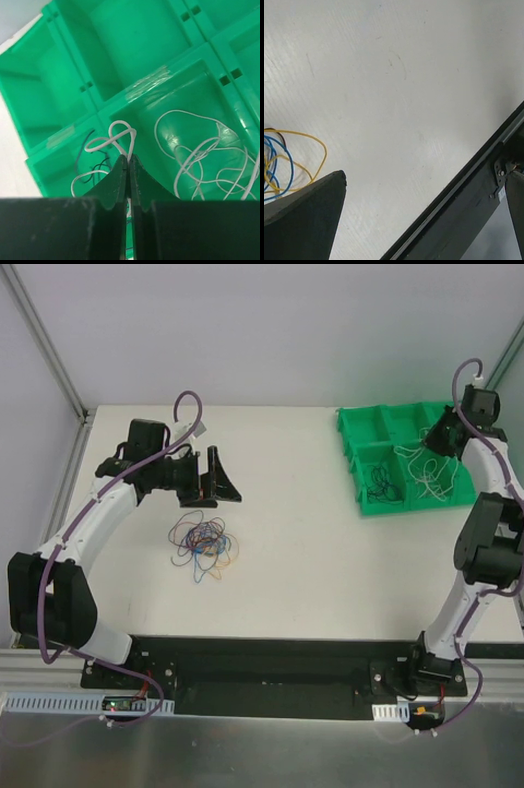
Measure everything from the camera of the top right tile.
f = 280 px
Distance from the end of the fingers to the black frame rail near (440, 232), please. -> Around 37 cm
